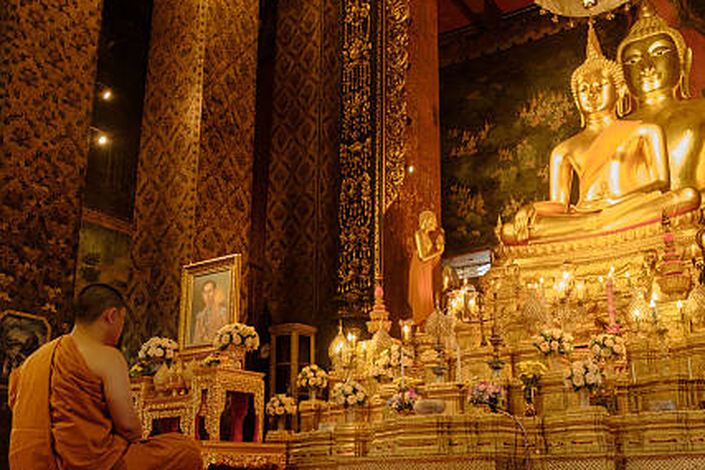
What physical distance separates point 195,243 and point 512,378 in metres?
3.24

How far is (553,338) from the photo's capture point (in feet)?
17.0

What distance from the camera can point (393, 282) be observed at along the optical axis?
25.2 feet

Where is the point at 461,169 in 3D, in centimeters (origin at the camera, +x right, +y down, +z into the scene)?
(180, -109, 1213)

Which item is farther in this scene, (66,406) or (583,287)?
(583,287)

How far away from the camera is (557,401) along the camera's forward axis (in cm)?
507

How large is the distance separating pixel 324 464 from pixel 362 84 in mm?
4210

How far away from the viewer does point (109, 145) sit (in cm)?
1025

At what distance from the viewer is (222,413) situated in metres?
5.52

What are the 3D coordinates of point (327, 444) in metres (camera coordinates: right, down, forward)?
(-0.18, 1.58, 5.60)

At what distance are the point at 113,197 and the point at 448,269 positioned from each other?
5.62 meters

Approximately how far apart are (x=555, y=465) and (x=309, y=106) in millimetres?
5202

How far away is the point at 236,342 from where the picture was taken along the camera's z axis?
5784 mm

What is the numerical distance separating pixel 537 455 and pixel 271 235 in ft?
14.3

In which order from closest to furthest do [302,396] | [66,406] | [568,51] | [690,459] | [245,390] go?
[66,406], [690,459], [245,390], [302,396], [568,51]

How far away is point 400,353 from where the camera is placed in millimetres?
5793

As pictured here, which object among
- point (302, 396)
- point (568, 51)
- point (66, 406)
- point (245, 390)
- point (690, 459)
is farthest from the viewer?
point (568, 51)

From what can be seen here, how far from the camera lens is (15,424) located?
3.08 meters

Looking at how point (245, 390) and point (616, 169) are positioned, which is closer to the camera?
point (245, 390)

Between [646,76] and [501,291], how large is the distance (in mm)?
3778

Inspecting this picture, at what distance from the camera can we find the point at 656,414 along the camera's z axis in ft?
14.5

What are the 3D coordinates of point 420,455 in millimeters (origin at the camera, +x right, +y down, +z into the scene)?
(391, 1273, 4250)

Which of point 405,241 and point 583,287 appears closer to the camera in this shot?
point 583,287
